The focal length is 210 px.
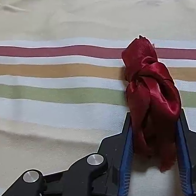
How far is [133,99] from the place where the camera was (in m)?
0.109

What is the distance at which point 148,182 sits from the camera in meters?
0.109

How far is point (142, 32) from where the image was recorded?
171mm

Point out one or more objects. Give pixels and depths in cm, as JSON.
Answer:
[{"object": "crumpled dark red cloth", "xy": [152, 97], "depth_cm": 10.2}]

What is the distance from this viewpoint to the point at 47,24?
0.660 feet

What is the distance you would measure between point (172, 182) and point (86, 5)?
18.3cm

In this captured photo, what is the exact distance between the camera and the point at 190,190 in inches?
2.55

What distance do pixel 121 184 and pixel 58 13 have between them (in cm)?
18.6

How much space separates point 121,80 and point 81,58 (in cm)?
3.9

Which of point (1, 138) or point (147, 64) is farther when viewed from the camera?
point (1, 138)

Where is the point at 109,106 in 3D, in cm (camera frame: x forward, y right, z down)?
(13.9, 0.7, 0.5)

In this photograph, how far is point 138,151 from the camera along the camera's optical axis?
0.113 metres

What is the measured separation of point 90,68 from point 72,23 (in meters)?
0.062

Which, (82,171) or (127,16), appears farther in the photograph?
(127,16)

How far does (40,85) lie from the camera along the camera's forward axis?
0.523 feet

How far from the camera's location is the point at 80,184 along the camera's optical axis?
0.071 meters

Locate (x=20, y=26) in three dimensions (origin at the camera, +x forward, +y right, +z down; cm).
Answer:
(20.9, -8.6, -7.1)

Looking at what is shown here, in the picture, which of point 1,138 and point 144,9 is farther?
point 144,9
